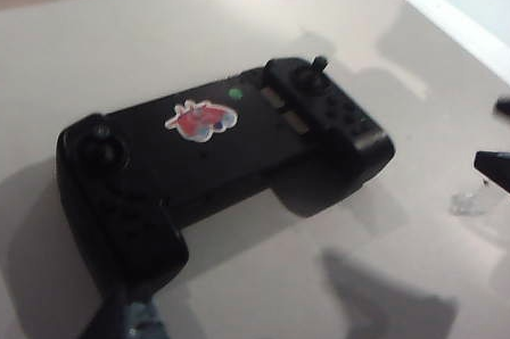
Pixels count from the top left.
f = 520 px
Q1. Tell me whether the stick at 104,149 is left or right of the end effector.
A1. left

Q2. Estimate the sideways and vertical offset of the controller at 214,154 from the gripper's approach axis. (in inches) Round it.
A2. right by 1 inch, down by 4 inches

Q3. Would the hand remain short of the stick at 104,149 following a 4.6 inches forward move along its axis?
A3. yes

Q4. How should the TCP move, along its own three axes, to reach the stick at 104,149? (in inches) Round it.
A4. left by 1 inch, down by 4 inches and forward by 7 inches

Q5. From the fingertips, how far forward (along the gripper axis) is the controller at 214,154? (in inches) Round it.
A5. 8 inches

